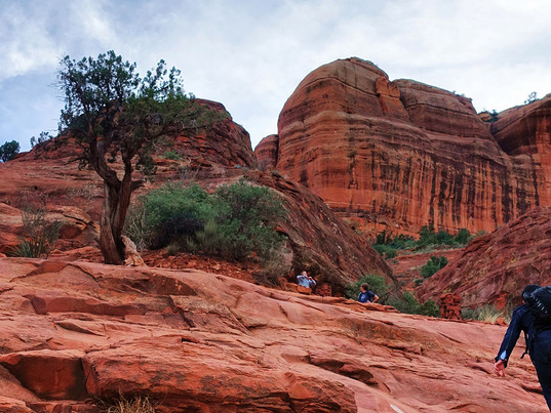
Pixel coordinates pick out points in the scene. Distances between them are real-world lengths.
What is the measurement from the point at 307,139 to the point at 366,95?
9.86 meters

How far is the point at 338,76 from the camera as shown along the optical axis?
229 feet

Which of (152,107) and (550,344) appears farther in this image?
(152,107)

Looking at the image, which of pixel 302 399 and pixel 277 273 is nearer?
pixel 302 399

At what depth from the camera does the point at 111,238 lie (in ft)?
46.8

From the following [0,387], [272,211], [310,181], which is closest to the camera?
[0,387]

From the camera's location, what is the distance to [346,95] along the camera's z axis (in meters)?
69.0

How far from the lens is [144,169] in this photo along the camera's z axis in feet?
55.4

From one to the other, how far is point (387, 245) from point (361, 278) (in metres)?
32.7

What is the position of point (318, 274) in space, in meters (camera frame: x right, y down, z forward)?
(1.33, 2.15, 18.24)

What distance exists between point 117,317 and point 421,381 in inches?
185

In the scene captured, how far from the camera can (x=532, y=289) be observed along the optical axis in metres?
6.50

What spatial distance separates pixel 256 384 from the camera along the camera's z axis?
19.4ft

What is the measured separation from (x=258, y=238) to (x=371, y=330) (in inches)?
262

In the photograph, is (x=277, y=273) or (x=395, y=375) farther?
(x=277, y=273)

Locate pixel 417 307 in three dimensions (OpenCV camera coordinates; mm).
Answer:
(4848, 3522, 20088)

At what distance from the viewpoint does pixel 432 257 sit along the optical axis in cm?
4459

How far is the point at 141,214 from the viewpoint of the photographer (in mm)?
17305

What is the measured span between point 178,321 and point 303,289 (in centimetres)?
677

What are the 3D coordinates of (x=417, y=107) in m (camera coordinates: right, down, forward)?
(17.49, -12.34, 73.23)

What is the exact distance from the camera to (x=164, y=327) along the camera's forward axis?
7.91m

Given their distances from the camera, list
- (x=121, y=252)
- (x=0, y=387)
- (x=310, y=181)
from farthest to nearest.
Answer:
(x=310, y=181) > (x=121, y=252) > (x=0, y=387)

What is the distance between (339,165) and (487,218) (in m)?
18.4
